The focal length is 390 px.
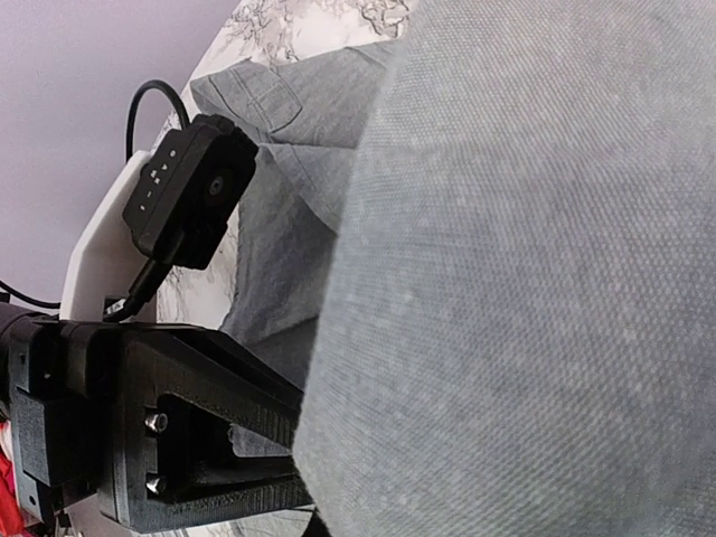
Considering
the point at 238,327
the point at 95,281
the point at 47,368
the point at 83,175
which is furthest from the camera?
the point at 83,175

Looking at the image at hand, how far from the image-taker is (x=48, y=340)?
0.278 feet

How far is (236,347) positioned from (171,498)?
0.06 m

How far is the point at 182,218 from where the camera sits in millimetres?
119

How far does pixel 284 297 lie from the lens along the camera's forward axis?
7.84 inches

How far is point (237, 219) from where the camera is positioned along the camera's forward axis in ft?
0.81

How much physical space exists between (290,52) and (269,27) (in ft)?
0.21

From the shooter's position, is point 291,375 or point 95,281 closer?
point 95,281

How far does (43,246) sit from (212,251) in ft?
1.69

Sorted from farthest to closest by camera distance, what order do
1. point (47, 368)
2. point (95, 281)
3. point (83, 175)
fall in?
1. point (83, 175)
2. point (95, 281)
3. point (47, 368)

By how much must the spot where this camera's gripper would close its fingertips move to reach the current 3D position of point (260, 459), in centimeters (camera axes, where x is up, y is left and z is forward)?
(-1.8, 3.3, 3.3)

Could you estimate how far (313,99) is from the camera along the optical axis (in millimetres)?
220

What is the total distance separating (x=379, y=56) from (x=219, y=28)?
32.0 centimetres

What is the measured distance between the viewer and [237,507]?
3.90 inches

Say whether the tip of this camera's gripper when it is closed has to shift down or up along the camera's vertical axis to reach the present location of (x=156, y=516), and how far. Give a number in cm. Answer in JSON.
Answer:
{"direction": "down", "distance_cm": 2.7}

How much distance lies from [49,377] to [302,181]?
153 mm

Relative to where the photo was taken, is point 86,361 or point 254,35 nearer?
point 86,361

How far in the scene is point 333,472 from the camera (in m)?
0.05

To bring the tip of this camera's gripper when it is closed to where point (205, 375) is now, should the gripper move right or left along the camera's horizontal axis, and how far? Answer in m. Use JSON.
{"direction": "left", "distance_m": 0.042}

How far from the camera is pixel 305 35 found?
0.820ft

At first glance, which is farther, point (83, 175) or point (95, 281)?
point (83, 175)

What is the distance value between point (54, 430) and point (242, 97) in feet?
0.75

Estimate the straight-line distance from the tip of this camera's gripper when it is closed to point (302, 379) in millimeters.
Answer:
94

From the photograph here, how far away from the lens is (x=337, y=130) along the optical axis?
20.4cm

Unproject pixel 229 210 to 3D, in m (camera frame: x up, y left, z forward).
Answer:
(0.021, 0.045, 0.139)

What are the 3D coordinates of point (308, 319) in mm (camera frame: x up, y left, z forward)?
(-26, 20, 189)

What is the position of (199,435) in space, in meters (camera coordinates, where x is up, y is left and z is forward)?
(-0.060, 0.053, 0.121)
